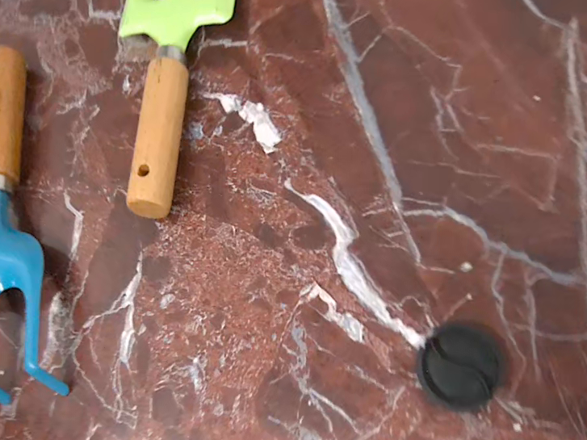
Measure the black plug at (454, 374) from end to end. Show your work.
Physical size ≈ 3.7 cm
Endpoints: (433, 399), (490, 332)
Apparent size = √((490 - 433)² + (399 - 332)²) = 88 px
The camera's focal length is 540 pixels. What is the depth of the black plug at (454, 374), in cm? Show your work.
Depth = focal length · physical size / apparent size = 540 · 3.7 / 88 = 22.7 cm
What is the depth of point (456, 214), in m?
0.255
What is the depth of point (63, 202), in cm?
31.2
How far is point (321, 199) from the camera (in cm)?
27.4
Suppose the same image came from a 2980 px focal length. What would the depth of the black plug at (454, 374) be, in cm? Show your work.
Depth = focal length · physical size / apparent size = 2980 · 3.7 / 88 = 125.3 cm
